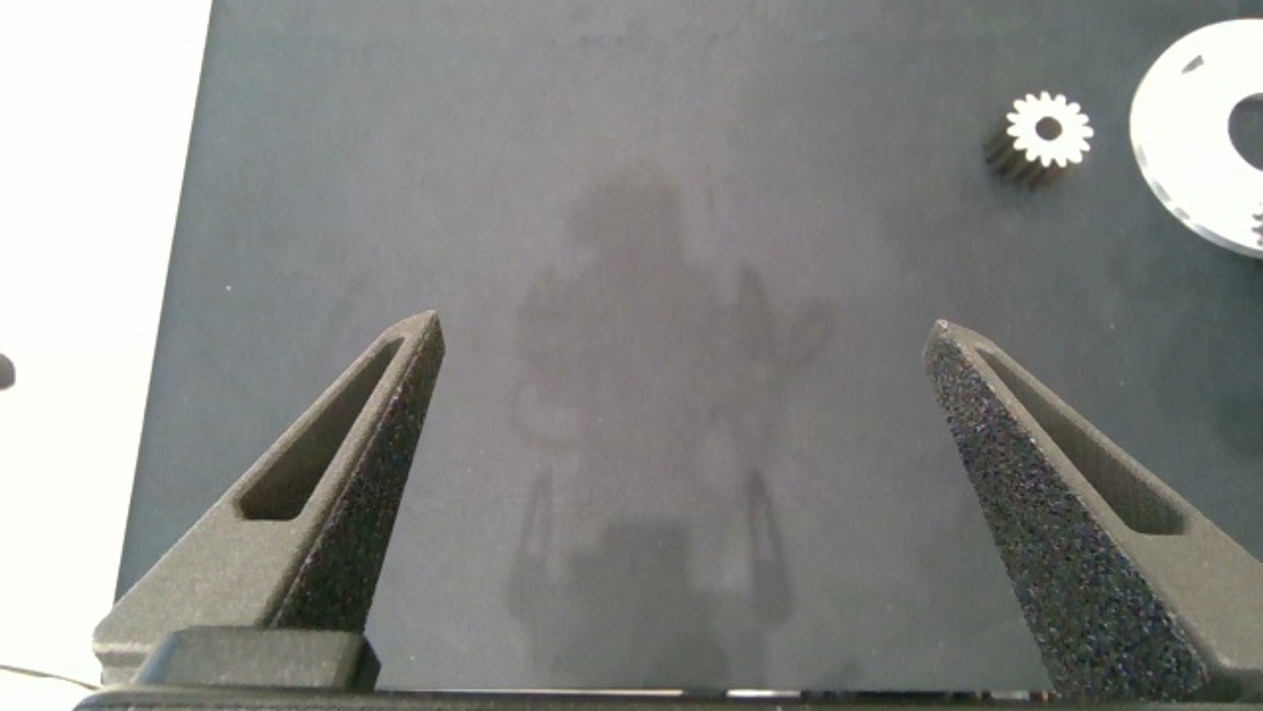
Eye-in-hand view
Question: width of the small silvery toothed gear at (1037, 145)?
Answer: 4.2 cm

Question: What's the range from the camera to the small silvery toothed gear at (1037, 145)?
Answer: 32.1 cm

